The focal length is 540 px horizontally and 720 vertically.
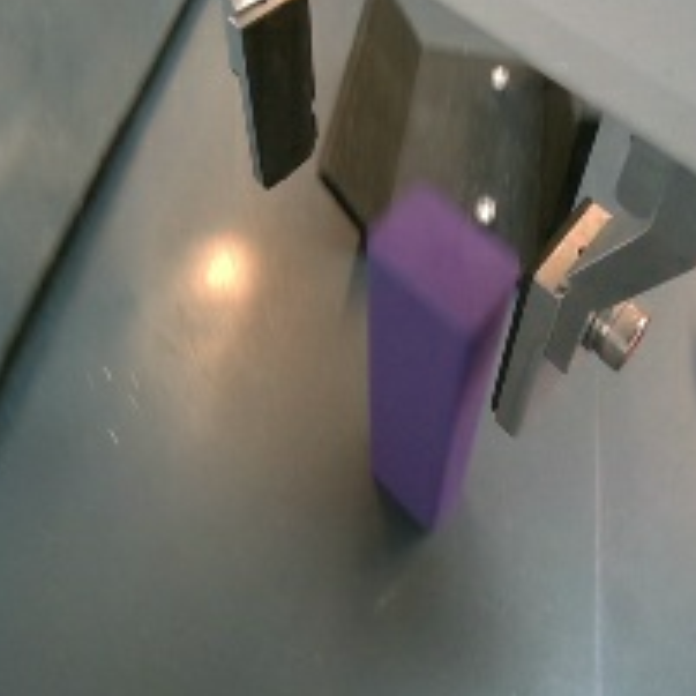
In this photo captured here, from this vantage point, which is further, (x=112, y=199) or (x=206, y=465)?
(x=112, y=199)

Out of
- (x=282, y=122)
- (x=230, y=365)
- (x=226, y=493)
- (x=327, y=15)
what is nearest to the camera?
(x=282, y=122)

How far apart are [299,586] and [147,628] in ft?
0.181

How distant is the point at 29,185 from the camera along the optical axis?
9.96 inches

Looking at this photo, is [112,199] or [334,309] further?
[112,199]

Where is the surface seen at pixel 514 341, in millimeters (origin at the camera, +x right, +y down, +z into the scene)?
(39, -1, 126)

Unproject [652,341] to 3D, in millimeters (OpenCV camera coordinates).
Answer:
(135, -2, 234)

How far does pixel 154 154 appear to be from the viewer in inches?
11.63

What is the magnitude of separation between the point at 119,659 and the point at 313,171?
0.625ft

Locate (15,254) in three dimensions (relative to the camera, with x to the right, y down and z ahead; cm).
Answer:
(-14.8, -3.1, 24.3)

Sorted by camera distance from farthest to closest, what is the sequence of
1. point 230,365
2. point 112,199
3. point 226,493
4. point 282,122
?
1. point 112,199
2. point 230,365
3. point 226,493
4. point 282,122

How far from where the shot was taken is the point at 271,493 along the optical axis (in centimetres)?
21.2

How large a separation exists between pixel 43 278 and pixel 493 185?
0.712 ft

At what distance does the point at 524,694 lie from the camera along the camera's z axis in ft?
0.584

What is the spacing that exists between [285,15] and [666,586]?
0.626 ft

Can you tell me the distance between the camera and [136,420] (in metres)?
0.228

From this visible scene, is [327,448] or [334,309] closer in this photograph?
[327,448]

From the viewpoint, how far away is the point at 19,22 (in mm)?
265

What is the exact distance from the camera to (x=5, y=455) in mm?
224

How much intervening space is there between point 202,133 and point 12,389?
5.42 inches

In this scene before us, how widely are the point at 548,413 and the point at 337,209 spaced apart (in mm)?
126

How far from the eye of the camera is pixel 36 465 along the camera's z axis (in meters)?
0.221

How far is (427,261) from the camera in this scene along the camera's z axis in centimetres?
12.7
